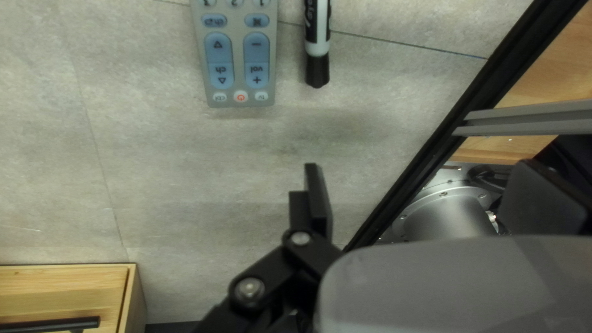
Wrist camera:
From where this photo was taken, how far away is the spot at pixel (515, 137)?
339 mm
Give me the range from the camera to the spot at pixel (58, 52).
210 mm
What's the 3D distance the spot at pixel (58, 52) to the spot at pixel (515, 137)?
399 mm
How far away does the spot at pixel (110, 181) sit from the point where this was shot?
309 mm
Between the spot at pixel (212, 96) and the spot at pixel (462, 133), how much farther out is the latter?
58 mm
